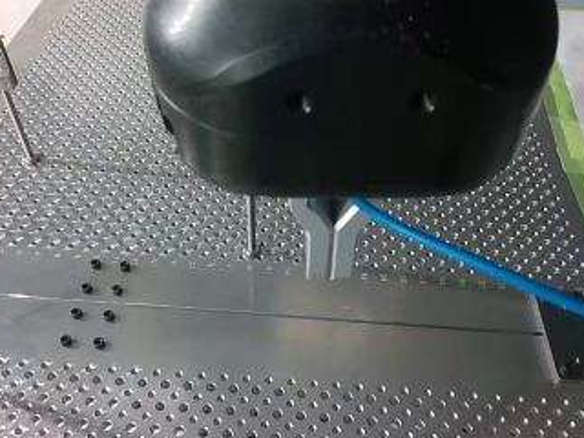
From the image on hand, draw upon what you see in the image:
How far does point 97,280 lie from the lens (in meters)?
0.558

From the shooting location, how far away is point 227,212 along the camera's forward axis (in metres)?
0.631

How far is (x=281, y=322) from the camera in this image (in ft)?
1.746

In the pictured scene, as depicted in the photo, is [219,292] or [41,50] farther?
[41,50]

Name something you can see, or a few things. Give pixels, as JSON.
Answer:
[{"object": "blue cable", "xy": [486, 271]}]

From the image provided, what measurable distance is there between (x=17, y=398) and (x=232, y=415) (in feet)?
0.605

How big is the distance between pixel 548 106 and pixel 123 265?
0.616 meters

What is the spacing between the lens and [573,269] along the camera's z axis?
1.940 feet

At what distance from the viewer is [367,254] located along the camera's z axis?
597mm

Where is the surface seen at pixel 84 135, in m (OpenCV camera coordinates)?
(-0.266, -0.107, 0.714)

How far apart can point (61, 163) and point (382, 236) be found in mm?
395

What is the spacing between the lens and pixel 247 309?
0.541 meters

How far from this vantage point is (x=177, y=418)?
0.462 m

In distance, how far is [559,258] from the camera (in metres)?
0.602

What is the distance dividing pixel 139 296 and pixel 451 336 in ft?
1.002

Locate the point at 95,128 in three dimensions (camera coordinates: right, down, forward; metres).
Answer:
(-0.255, -0.118, 0.725)

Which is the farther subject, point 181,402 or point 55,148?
point 55,148
